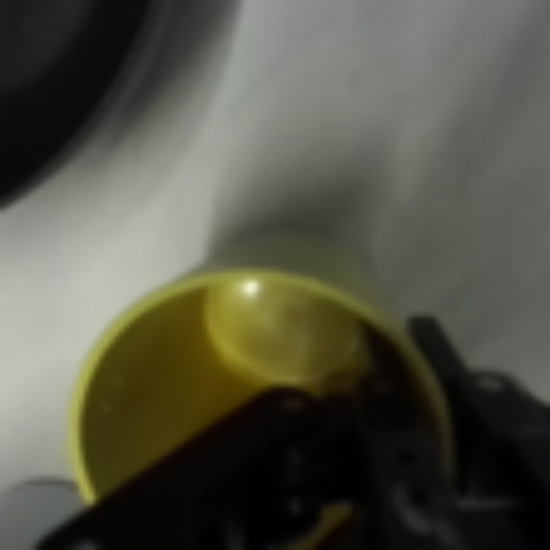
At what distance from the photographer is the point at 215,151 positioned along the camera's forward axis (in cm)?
19.1

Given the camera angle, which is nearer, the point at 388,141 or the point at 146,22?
the point at 146,22

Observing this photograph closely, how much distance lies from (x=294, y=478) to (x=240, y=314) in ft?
0.292

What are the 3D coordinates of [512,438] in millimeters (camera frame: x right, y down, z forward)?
(38, 26, 94)

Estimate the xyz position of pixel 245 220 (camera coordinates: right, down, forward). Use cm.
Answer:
(-0.9, -1.8, 19.4)

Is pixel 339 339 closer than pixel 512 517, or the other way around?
pixel 512 517

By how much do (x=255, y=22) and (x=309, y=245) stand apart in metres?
0.073

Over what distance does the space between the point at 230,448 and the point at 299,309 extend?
9.2 cm

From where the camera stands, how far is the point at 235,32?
7.25 inches

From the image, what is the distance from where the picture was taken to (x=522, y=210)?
18.4 cm

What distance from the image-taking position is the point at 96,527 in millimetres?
87

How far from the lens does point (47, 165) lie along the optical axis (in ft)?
0.439

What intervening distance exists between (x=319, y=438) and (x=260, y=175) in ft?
0.335

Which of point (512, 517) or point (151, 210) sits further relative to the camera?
point (151, 210)

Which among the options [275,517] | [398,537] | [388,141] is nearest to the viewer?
[398,537]

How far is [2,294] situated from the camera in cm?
20.8

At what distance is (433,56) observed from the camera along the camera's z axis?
0.587 ft

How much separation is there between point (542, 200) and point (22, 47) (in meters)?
0.169

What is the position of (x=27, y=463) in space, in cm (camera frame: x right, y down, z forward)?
(-8.8, 6.8, 21.9)

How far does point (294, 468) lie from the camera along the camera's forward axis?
0.108m

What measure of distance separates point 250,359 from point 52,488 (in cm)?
8.7

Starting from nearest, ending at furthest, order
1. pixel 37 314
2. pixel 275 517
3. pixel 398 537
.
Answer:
pixel 398 537, pixel 275 517, pixel 37 314

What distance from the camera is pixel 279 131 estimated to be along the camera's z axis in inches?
7.40
